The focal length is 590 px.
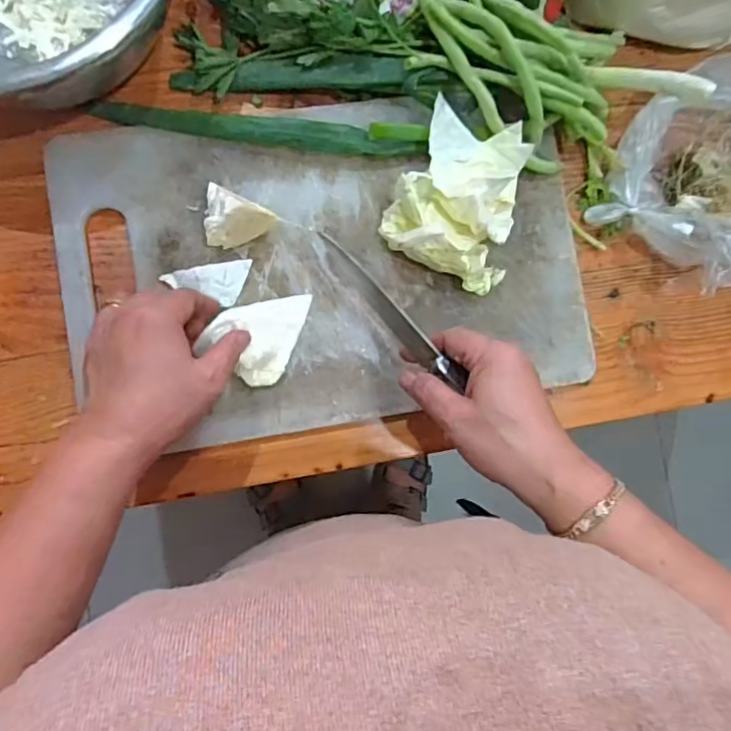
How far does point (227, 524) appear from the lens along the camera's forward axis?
1.077 meters

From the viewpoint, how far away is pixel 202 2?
45.8 centimetres

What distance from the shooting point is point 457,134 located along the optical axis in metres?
0.440

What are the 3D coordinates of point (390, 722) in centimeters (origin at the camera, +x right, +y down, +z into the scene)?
(0.8, 11.2, 18.6)

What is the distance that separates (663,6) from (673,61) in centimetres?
6.3

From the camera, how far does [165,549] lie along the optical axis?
3.428 feet

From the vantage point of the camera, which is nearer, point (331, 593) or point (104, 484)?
point (331, 593)

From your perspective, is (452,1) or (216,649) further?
(452,1)

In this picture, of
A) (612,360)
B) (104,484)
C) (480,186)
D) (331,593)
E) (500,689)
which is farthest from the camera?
(612,360)

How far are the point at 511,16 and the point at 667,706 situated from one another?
0.429m

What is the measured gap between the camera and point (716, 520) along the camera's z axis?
1.653m

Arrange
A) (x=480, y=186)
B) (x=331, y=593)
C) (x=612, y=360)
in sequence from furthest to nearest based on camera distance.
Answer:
(x=612, y=360), (x=480, y=186), (x=331, y=593)

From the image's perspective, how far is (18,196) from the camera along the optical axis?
1.468ft

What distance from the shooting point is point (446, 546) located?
258mm

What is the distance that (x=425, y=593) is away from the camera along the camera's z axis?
223 millimetres

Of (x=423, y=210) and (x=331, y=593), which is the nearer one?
(x=331, y=593)

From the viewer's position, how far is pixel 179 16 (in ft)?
1.497

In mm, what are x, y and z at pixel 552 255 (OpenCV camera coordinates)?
(151, -89, 473)

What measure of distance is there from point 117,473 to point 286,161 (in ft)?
0.871

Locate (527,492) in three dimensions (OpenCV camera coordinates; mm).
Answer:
(92, 72, 336)

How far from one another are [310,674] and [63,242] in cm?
36.8

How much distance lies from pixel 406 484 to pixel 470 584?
90.0 cm

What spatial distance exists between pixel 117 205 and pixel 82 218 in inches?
1.06
